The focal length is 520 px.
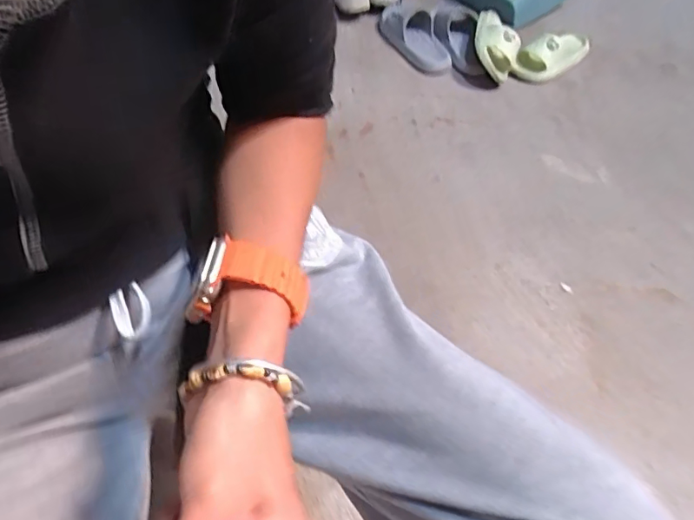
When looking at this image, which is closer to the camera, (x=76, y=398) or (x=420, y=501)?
(x=420, y=501)

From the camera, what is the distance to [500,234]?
3.175ft

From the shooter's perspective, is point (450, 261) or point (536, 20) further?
point (536, 20)

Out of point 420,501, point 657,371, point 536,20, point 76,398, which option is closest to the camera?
point 420,501

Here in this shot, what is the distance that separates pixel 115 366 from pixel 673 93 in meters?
1.257

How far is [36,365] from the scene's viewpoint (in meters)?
0.327

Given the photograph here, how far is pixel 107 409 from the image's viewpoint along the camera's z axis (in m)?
0.373

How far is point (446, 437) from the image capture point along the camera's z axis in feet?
1.003

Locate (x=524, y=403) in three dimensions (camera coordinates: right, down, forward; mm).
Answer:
(107, 86, 316)

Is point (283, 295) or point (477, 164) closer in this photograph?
point (283, 295)

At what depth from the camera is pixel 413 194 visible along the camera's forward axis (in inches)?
40.55

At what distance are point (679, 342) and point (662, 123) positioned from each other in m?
0.504

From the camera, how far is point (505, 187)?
3.401ft

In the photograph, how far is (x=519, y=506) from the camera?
10.82 inches

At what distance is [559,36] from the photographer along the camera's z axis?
3.960ft

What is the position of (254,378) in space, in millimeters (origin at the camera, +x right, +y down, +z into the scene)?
(-44, 56, 243)

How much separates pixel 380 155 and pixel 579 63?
53.0cm

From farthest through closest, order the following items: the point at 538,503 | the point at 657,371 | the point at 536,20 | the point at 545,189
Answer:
the point at 536,20 > the point at 545,189 > the point at 657,371 > the point at 538,503

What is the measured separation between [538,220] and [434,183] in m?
0.207

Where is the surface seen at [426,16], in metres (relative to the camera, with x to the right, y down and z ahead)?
(0.190, -0.580, 1.257)

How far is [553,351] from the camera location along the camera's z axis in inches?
32.74

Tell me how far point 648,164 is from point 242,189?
1.002 meters

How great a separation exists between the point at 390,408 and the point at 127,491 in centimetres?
20.8
